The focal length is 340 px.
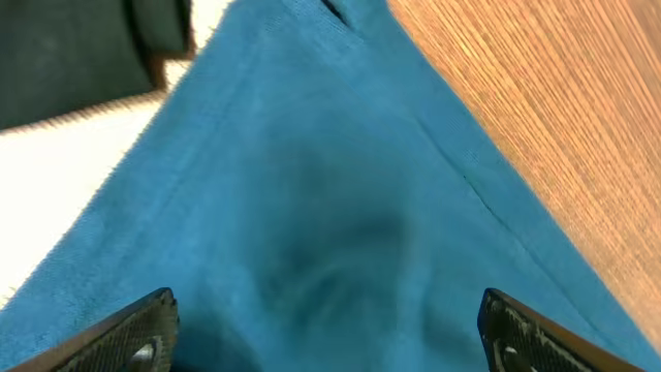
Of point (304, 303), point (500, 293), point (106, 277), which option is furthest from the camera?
point (304, 303)

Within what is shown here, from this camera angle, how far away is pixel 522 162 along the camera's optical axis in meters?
0.167

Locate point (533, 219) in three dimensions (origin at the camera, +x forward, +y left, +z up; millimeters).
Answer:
(173, -105, -17)

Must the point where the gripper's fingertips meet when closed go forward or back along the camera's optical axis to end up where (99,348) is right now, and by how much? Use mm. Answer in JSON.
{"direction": "back", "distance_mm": 31}

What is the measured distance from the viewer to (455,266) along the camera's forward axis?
6.58 inches

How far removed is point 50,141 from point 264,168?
75 millimetres

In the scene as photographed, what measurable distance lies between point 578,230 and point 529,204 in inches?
1.58

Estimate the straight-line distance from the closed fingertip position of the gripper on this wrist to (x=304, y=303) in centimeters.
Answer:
6.0

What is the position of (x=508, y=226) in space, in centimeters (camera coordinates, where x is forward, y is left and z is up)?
(17.1, -9.1, -2.0)

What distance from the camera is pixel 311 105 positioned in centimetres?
13.7

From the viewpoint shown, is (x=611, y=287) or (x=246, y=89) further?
(x=611, y=287)

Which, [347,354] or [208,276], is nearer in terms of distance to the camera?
[208,276]

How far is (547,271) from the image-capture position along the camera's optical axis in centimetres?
18.2

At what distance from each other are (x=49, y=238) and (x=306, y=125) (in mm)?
105

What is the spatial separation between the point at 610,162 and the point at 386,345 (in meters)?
0.156

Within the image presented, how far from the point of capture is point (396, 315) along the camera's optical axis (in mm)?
163

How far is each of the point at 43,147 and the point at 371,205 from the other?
126mm

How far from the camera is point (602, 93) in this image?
172 millimetres

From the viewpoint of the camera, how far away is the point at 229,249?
139 millimetres

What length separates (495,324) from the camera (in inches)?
3.42

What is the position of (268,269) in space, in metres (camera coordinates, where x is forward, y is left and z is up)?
(0.144, 0.027, -0.035)

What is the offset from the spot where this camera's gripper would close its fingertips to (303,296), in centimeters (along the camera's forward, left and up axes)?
(5.5, 1.2, -1.5)

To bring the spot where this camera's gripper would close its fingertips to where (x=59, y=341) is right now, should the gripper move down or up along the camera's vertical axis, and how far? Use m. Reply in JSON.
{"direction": "down", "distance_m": 0.026}

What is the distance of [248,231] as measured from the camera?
139mm

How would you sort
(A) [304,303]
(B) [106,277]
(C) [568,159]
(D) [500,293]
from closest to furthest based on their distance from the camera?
(D) [500,293] < (B) [106,277] < (A) [304,303] < (C) [568,159]

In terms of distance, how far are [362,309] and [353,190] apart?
57 millimetres

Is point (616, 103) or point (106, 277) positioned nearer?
point (106, 277)
